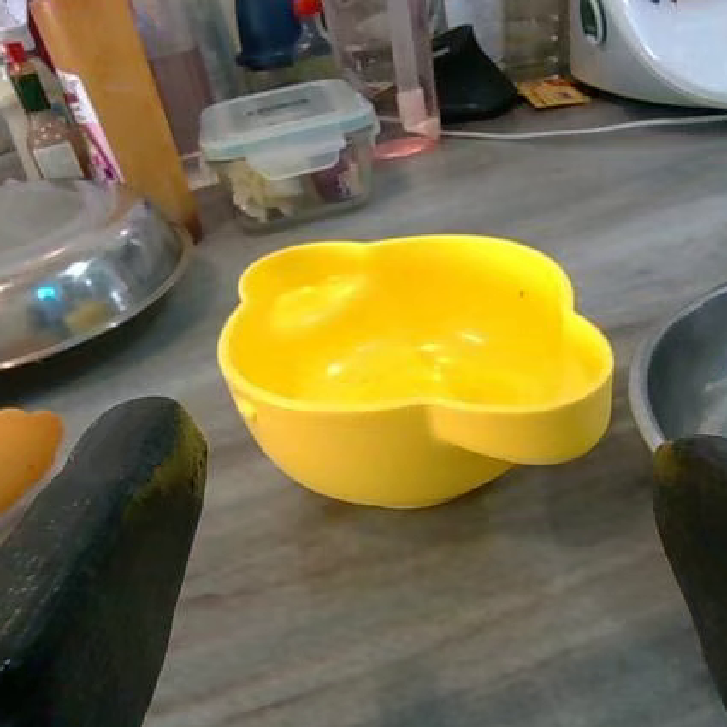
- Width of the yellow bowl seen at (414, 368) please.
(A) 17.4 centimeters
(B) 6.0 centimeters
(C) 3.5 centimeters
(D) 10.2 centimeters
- (D) 10.2 centimeters
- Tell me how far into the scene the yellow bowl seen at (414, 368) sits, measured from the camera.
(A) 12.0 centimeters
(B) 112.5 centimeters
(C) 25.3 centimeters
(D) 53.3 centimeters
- (C) 25.3 centimeters
